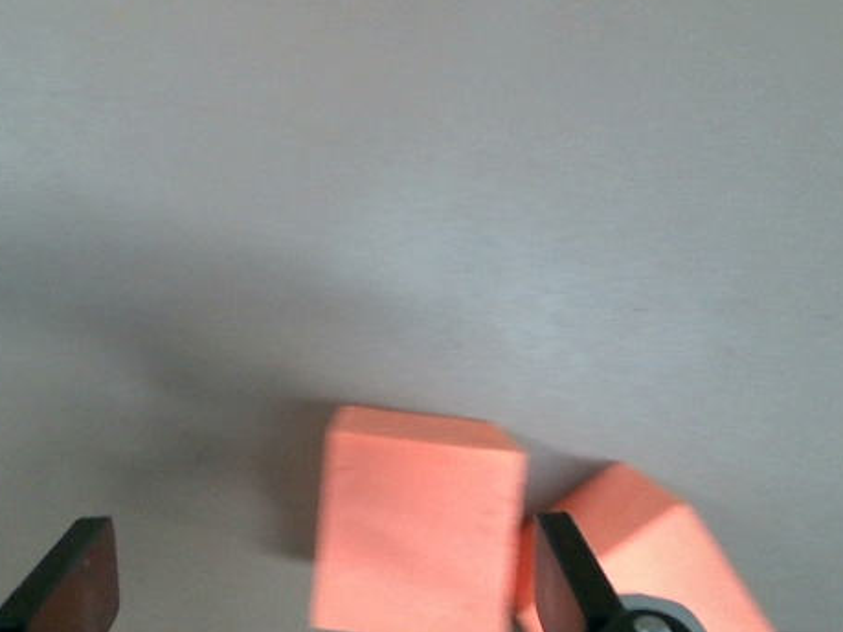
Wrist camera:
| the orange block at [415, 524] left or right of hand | right |
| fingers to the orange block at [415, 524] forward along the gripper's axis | 0.054m |
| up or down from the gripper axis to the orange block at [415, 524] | down |
